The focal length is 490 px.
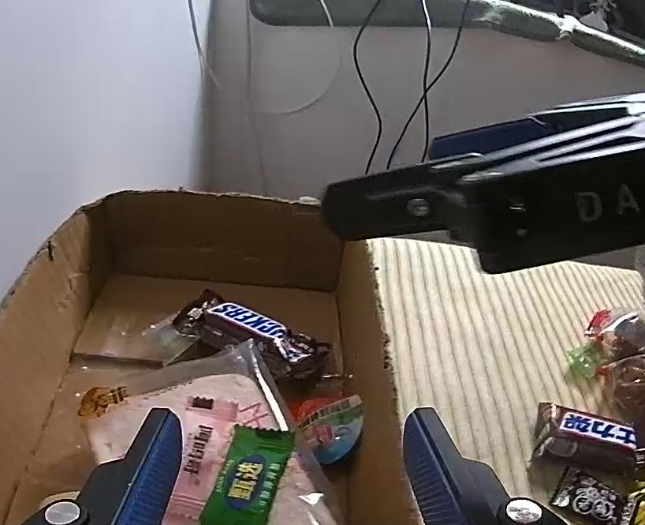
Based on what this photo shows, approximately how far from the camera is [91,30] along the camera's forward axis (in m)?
0.254

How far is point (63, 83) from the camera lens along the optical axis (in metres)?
0.233

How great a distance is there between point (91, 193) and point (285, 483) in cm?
23.0

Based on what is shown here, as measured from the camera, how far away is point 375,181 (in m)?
0.134

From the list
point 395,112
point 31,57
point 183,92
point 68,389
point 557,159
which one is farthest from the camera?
point 395,112

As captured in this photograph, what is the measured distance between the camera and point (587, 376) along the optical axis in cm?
27.8

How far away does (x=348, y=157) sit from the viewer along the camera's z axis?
2.216 ft

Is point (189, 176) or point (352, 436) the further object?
point (189, 176)

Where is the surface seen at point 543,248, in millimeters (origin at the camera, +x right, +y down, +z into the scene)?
(42, -3, 84)

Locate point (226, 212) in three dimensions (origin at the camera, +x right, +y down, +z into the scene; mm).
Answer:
(-58, -31, 290)

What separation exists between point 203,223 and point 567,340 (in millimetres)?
259

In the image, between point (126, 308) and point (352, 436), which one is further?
point (126, 308)

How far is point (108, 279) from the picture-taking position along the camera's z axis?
295 mm

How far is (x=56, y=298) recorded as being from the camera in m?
0.232

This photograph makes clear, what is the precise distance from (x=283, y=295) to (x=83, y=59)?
197 mm

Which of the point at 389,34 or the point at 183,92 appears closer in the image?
the point at 183,92

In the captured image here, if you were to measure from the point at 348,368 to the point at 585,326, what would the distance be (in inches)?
7.75

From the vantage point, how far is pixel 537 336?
1.004 ft

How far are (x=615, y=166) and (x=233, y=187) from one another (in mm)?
656

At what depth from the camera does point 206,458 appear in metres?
0.160

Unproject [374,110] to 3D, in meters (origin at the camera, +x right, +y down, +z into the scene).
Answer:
(0.071, -0.206, 0.635)

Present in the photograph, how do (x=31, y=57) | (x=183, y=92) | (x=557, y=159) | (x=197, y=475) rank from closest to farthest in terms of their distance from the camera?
(x=557, y=159), (x=197, y=475), (x=31, y=57), (x=183, y=92)

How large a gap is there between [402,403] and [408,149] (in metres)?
0.478
